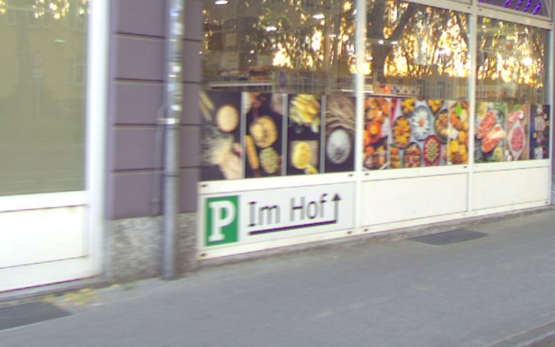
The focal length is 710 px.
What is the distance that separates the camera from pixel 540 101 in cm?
931

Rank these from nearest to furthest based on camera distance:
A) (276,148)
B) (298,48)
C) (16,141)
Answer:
(16,141), (276,148), (298,48)

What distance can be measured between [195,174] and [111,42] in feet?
3.77

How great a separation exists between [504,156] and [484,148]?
432 millimetres

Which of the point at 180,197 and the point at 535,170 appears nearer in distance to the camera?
the point at 180,197

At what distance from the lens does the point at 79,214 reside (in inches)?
198

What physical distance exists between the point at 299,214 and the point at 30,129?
2.59 m

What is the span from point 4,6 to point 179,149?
4.97 feet

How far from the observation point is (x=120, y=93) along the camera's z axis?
5.02 meters

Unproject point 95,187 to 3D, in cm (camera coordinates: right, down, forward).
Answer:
(-128, 9, 509)

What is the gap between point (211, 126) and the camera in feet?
18.8

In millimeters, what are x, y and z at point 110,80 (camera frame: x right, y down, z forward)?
(-1190, -639, 5054)

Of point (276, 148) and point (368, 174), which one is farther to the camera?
point (368, 174)

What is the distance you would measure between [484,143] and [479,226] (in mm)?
1012

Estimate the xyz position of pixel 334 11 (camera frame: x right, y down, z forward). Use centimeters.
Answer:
(112, -306, 1375)

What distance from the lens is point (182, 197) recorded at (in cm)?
543

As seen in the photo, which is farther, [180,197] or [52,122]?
[180,197]

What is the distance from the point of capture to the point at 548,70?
379 inches

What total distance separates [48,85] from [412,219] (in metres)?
4.18

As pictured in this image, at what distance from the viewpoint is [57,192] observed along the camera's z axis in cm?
490

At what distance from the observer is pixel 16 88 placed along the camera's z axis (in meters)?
4.69

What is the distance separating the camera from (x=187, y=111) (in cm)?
542

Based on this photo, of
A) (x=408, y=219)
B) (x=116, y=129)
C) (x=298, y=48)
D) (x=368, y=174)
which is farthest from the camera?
(x=298, y=48)
